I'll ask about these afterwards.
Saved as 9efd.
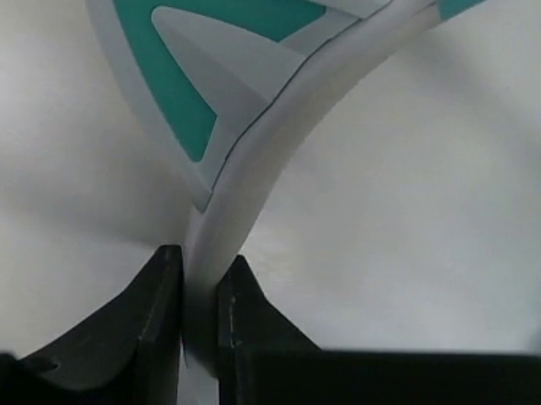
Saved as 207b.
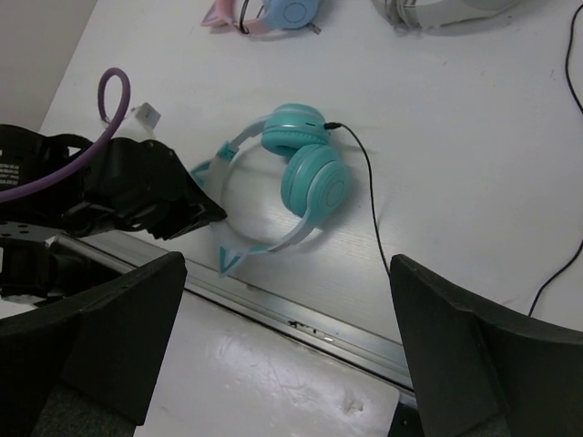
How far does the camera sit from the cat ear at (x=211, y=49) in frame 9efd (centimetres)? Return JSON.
{"answer_cm": 9.8}
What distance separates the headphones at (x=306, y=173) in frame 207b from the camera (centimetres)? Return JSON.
{"answer_cm": 39.3}
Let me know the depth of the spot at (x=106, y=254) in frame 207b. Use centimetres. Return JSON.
{"answer_cm": 58.1}
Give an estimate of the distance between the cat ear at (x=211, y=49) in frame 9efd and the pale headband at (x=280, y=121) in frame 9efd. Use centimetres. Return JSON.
{"answer_cm": 1.9}
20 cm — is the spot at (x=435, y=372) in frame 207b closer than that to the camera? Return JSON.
{"answer": true}
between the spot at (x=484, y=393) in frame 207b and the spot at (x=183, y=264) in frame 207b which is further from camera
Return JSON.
{"answer": "spot at (x=183, y=264) in frame 207b"}
